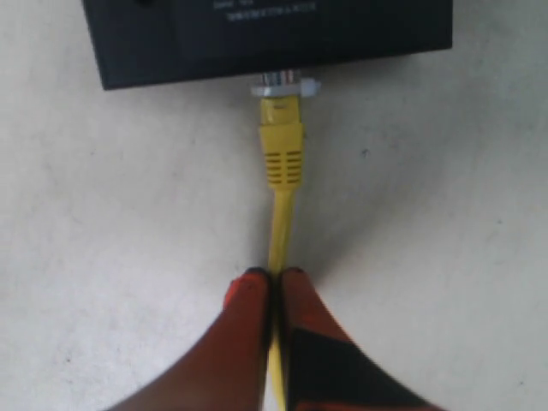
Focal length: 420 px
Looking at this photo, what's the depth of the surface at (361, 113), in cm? Estimated at 12.3 centimeters.
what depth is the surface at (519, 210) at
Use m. Approximately 0.129 meters.
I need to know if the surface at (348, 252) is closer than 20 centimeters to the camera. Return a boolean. True
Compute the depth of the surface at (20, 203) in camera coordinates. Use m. The surface at (20, 203) sits about 0.124 meters away.
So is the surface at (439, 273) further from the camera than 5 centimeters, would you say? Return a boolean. True
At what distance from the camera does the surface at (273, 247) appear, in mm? Estimated at 121 millimeters.
